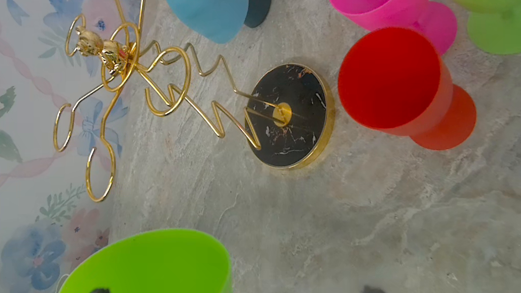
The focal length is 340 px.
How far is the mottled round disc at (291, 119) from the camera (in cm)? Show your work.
Real size ≈ 15.2 cm
Opposite edges: (285, 64), (297, 166)
Size in pixels = √((297 − 285)² + (166 − 64)²) = 103 px
Distance from the camera = focal length × real size / size in pixels = 340 × 15.2 / 103 = 50.2 cm
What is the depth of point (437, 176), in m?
0.386
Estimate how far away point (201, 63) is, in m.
0.720
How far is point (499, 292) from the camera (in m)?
0.332
